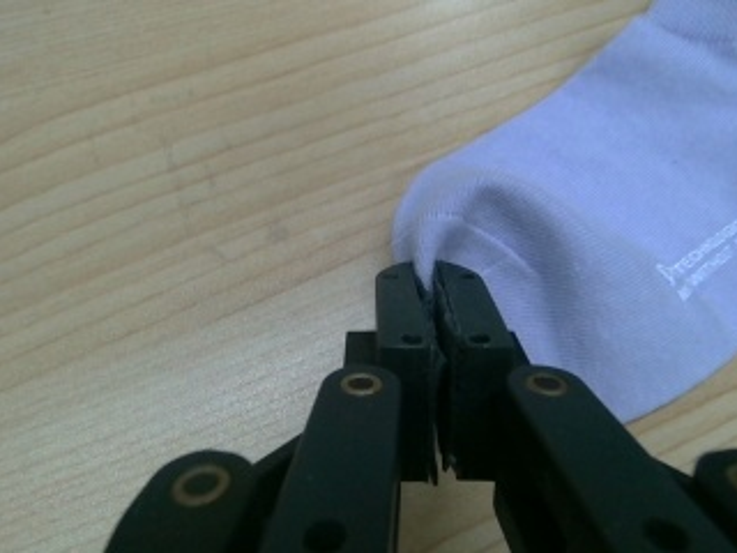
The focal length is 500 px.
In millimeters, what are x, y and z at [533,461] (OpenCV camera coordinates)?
(20, 23, 61)

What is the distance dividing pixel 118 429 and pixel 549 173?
12.0cm

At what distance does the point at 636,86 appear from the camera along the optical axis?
14.3 cm

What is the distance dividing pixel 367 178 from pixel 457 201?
38 mm

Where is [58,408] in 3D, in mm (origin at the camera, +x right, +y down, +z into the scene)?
(-70, 30, 112)

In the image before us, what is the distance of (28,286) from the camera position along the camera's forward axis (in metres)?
0.123

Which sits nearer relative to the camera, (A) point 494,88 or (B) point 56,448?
(B) point 56,448

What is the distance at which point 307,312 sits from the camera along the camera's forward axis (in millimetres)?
122

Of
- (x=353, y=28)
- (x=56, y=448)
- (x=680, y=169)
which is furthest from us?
(x=353, y=28)

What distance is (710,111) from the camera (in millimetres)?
141

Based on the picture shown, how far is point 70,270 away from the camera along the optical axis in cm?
12.5

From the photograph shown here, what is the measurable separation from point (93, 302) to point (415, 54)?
0.115 m

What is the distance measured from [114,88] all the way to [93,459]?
103 millimetres

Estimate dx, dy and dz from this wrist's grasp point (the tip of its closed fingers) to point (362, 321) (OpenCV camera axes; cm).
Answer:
(-1.2, 0.3, 0.8)

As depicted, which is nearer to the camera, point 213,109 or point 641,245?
point 641,245

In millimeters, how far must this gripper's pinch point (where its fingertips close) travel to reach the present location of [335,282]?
23

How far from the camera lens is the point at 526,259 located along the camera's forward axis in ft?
0.354

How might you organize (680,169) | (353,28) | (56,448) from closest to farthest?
(56,448), (680,169), (353,28)

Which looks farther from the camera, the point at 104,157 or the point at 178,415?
the point at 104,157

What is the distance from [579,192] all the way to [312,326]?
0.075 m

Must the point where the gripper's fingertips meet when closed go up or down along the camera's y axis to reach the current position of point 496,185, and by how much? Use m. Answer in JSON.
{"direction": "up", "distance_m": 0.027}

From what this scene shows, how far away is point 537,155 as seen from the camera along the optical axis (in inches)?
5.41

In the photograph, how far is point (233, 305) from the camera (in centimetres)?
12.2

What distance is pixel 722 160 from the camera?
134 millimetres

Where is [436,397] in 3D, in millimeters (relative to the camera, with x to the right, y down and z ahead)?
(11, 20, 83)

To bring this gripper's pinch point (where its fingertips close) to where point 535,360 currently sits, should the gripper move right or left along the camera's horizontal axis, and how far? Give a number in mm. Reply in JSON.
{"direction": "right", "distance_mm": 24}

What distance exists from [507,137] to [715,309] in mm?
69
